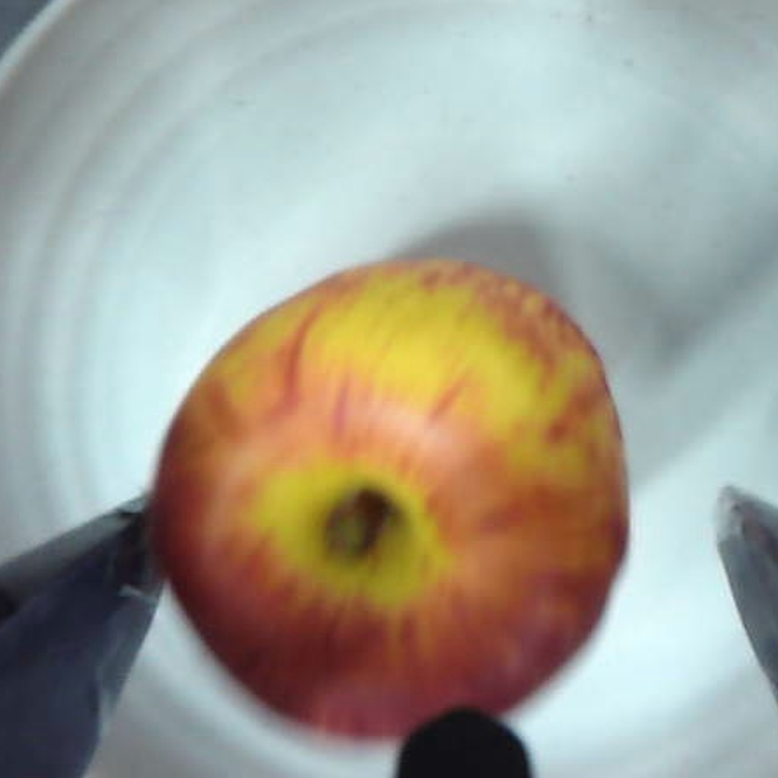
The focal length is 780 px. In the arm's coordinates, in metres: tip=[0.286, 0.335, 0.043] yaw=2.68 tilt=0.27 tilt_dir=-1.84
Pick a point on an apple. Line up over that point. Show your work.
Apple: at (391, 597)
Where the gripper would land: (451, 508)
Gap right in the image ≈ -0.006 m
Gap up in the image ≈ 0.000 m
Image right, in the arm's axes = (cos(yaw), sin(yaw)) = (cos(2.68), sin(2.68)) = (-0.895, 0.445)
Image up, in the arm's axes = (-sin(yaw), cos(yaw)) = (-0.445, -0.895)
Move = gap right · image right + gap up · image up = -0.006 · (-0.895, 0.445) + 0.000 · (-0.445, -0.895) = (0.005, -0.003) m
Target = tip + move = (0.286, 0.335) + (0.005, -0.003) = (0.291, 0.332) m
Length of the move = √(0.005² + (-0.003)²) = 0.006 m
Already lined up (within 0.02 m)? 0.006 < 0.02, so yes
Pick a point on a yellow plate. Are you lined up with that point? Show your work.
Yellow plate: at (35, 220)
Where the gripper would land: (451, 508)
Gap right in the image ≈ -0.075 m
Gap up in the image ≈ 0.048 m
Image right, in the arm's axes = (cos(yaw), sin(yaw)) = (cos(2.68), sin(2.68)) = (-0.895, 0.445)
Image up, in the arm's axes = (-sin(yaw), cos(yaw)) = (-0.445, -0.895)
Move = gap right · image right + gap up · image up = -0.075 · (-0.895, 0.445) + 0.048 · (-0.445, -0.895) = (0.046, -0.076) m
Target = tip + move = (0.286, 0.335) + (0.046, -0.076) = (0.332, 0.259) m
Length of the move = √(0.046² + (-0.076)²) = 0.089 m
Lined up (within 0.02 m)? 0.089 ≥ 0.02, so no
